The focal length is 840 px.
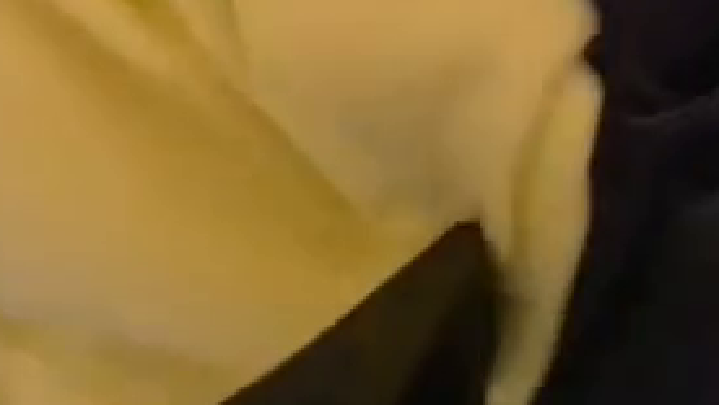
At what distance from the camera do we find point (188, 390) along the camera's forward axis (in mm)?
131

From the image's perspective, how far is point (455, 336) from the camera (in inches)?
3.19

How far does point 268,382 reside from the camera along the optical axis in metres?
0.070

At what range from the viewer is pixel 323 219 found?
0.122 metres

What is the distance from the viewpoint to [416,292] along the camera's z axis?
0.083 m

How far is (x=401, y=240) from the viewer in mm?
119

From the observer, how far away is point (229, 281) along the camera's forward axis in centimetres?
12.3
